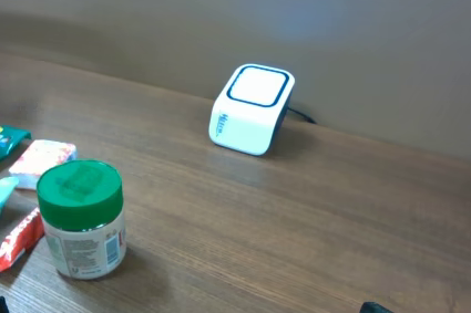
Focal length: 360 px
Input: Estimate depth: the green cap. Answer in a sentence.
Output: Its depth is about 27.4 cm.
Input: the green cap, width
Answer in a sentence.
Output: I'd put it at 6.1 cm.
